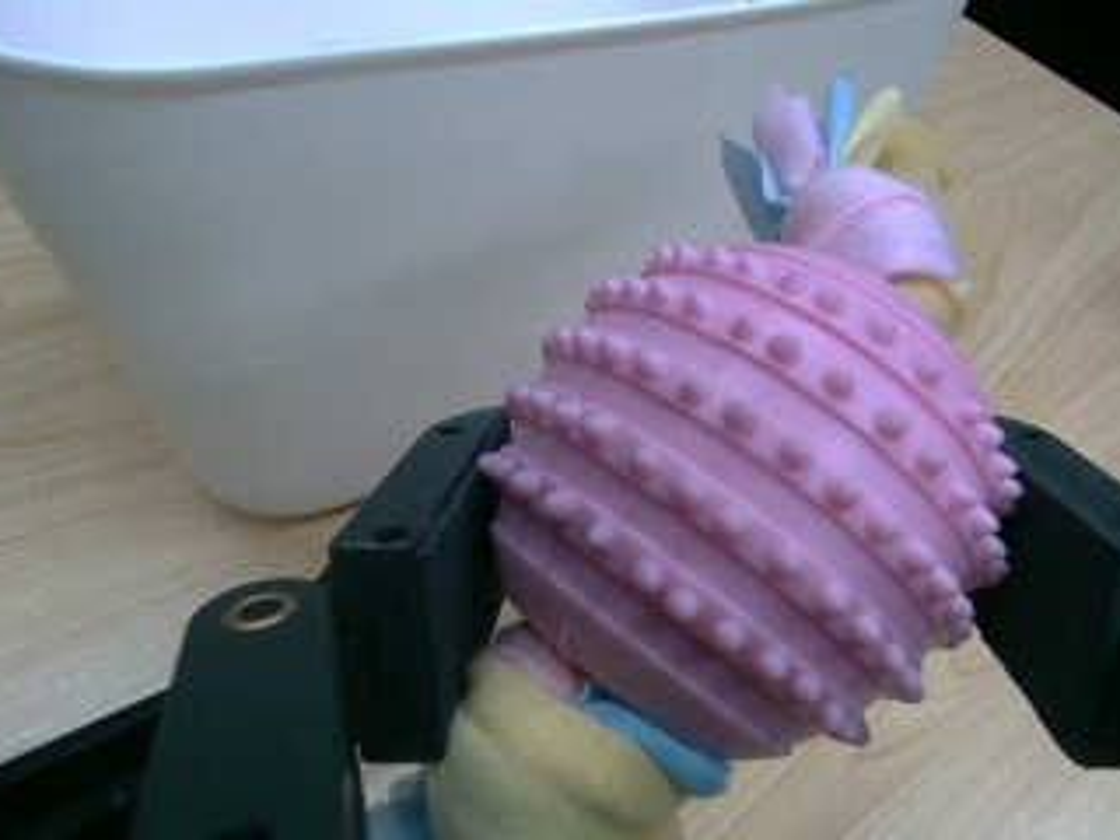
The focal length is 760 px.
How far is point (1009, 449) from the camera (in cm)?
8.9
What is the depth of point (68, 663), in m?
0.194
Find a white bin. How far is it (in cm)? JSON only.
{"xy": [327, 222], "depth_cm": 14.5}
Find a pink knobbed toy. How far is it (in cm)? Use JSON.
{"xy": [754, 474], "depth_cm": 6.8}
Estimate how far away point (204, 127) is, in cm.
11.9
